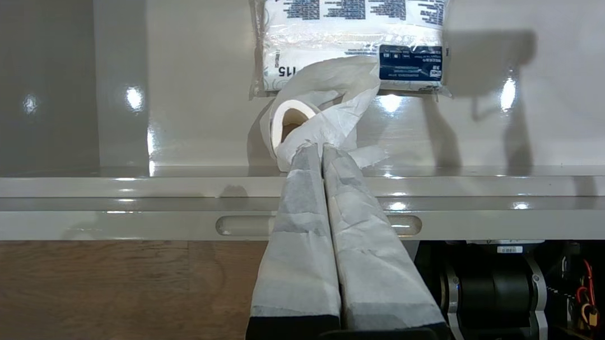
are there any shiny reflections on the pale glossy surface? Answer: yes, several bright glare spots
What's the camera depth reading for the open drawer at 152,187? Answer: Roughly 27.2 cm from the viewpoint.
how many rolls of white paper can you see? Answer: one
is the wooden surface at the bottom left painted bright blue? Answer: no, it's brown.
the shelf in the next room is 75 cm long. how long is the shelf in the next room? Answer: the shelf in the next room is 75 cm long.
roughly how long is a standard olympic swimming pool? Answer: an olympic swimming pool is 50 metres long.
